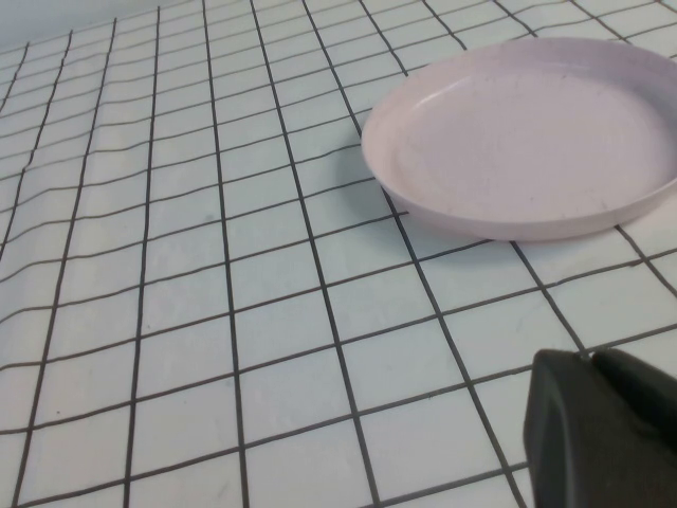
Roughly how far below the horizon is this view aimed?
about 42°
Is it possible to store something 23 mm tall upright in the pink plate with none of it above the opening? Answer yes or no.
no
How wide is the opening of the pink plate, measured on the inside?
about 174 mm
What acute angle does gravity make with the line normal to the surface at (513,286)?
about 0°
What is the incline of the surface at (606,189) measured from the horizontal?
about 1°
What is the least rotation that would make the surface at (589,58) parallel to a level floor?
about 46°
